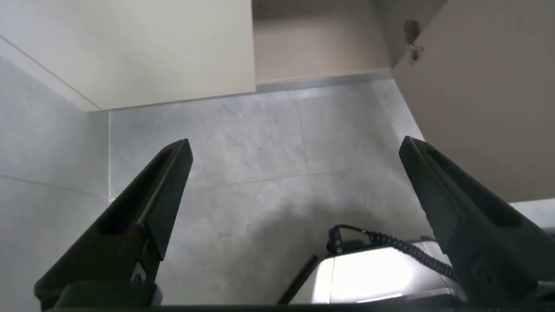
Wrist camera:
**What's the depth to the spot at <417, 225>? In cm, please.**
82.7 cm

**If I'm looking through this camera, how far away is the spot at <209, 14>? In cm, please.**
48.6 cm

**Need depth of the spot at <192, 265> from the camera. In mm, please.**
776 mm

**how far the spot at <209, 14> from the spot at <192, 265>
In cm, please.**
63.3 cm

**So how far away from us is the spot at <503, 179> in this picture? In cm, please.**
55.4 cm

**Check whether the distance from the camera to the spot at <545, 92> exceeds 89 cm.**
Nope

